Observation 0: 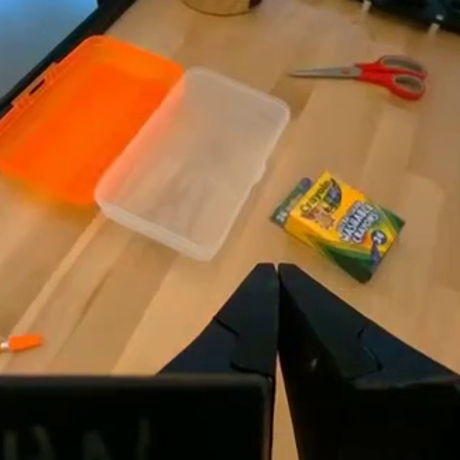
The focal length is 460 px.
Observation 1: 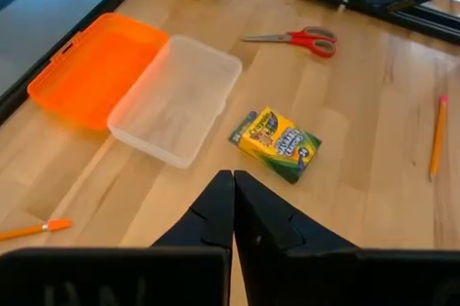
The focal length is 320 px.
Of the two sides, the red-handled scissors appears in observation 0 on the right.
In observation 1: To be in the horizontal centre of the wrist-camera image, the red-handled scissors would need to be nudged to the left.
